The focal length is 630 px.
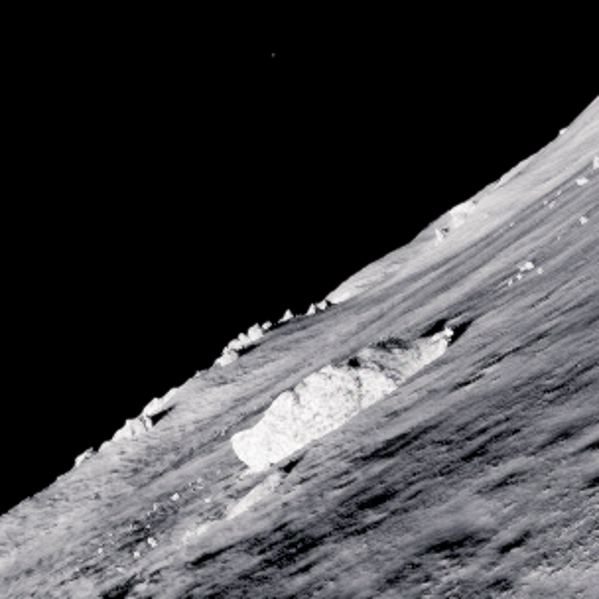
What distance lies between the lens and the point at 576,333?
13.6 meters

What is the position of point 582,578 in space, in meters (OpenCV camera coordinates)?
(2.64, 2.61, 5.25)

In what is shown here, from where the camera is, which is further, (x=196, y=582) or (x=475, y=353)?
(x=475, y=353)

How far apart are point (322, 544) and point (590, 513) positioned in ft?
21.3

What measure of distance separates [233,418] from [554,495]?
5808 cm

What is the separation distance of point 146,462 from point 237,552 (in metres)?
59.1

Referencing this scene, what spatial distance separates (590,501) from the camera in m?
6.43

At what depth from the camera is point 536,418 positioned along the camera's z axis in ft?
33.5

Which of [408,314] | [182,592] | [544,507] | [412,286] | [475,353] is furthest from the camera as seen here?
[412,286]

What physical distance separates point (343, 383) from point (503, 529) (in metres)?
16.4

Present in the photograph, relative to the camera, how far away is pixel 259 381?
80.8 m

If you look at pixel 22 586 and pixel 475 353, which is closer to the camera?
pixel 475 353

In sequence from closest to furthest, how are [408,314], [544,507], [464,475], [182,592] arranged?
[544,507]
[464,475]
[182,592]
[408,314]

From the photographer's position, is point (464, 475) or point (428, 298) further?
point (428, 298)

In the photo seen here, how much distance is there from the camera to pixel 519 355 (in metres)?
15.4

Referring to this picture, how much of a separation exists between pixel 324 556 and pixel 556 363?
6205mm

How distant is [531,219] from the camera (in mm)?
57758

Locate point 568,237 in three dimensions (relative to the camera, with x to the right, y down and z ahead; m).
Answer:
(13.84, -3.17, 31.06)

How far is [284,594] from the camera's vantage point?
10.4 meters

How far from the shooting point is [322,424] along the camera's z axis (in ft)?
76.7

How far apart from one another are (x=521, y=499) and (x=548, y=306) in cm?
1265

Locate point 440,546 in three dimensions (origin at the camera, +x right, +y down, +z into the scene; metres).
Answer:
(1.90, 3.35, 7.97)

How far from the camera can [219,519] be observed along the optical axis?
20959 mm
